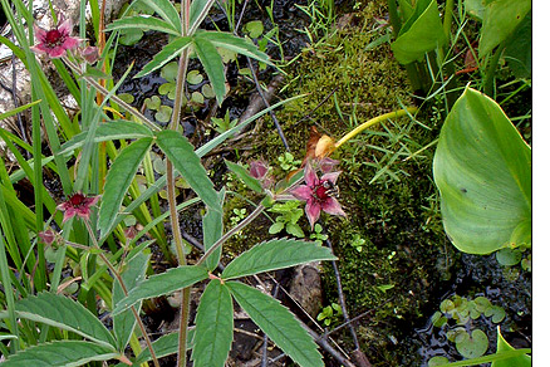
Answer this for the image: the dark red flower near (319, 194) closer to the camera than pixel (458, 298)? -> Yes.
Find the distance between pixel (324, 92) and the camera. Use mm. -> 659 mm.
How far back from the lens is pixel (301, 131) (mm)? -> 647 mm.
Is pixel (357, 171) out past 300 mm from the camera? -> Yes.
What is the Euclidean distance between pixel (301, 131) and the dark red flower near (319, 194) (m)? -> 0.283 m.
